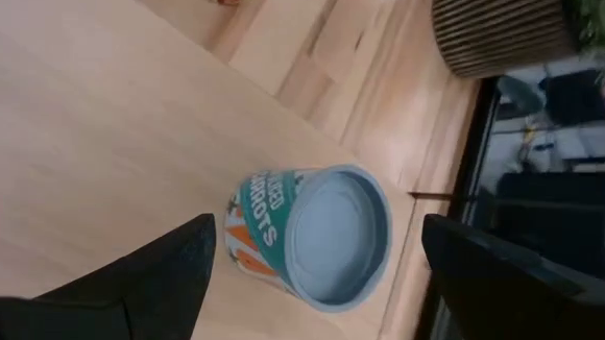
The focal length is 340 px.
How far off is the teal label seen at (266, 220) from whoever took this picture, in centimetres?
approximately 14.6 cm
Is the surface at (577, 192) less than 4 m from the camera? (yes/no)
yes
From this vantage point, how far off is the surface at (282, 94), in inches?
approximately 9.9 in
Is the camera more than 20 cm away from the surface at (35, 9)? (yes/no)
no
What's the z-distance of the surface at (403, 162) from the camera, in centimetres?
approximately 33.8 cm
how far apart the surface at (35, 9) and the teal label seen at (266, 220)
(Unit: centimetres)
approximately 12.5 cm
